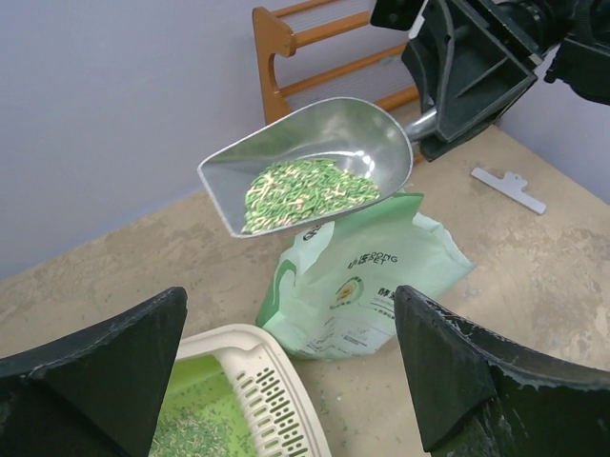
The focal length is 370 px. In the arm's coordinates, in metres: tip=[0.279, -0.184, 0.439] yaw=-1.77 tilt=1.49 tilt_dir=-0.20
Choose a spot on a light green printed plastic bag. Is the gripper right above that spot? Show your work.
Light green printed plastic bag: pixel (327, 308)
Spot straight below the gripper: (311, 436)
Error right in the image ~ 0.021 m
Error up in the image ~ 0.111 m
Image right, in the arm's axes = (cos(yaw), sin(yaw)) = (cos(-1.77), sin(-1.77)) = (-0.198, -0.980)
Image up, in the arm's axes = (-sin(yaw), cos(yaw)) = (0.980, -0.198)
Move = error right * image right + error up * image up = 0.021 * (-0.198, -0.980) + 0.111 * (0.980, -0.198) = (0.105, -0.043) m
Goal = tip + move = (0.279, -0.184) + (0.105, -0.043) = (0.384, -0.227) m
Length of the move = sqrt(0.105**2 + (-0.043)**2) = 0.113 m
Lined up (within 0.02 m)? 0.113 >= 0.02, so no
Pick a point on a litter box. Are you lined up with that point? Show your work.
Litter box: pixel (268, 418)
Spot straight below the gripper: (311, 436)
Error right in the image ~ -0.050 m
Error up in the image ~ 0.020 m
Image right, in the arm's axes = (cos(yaw), sin(yaw)) = (cos(-1.77), sin(-1.77)) = (-0.198, -0.980)
Image up, in the arm's axes = (-sin(yaw), cos(yaw)) = (0.980, -0.198)
Move = error right * image right + error up * image up = -0.050 * (-0.198, -0.980) + 0.020 * (0.980, -0.198) = (0.029, 0.045) m
Goal = tip + move = (0.279, -0.184) + (0.029, 0.045) = (0.308, -0.139) m
Length of the move = sqrt(0.029**2 + 0.045**2) = 0.054 m
Lined up (within 0.02 m)? 0.054 >= 0.02, so no
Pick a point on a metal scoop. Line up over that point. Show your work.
Metal scoop: pixel (353, 132)
Spot straight below the gripper: (311, 436)
Error right in the image ~ 0.040 m
Error up in the image ~ 0.148 m
Image right, in the arm's axes = (cos(yaw), sin(yaw)) = (cos(-1.77), sin(-1.77)) = (-0.198, -0.980)
Image up, in the arm's axes = (-sin(yaw), cos(yaw)) = (0.980, -0.198)
Move = error right * image right + error up * image up = 0.040 * (-0.198, -0.980) + 0.148 * (0.980, -0.198) = (0.137, -0.069) m
Goal = tip + move = (0.279, -0.184) + (0.137, -0.069) = (0.416, -0.253) m
Length of the move = sqrt(0.137**2 + (-0.069)**2) = 0.153 m
Lined up to begin with (within 0.02 m)? 0.153 >= 0.02, so no
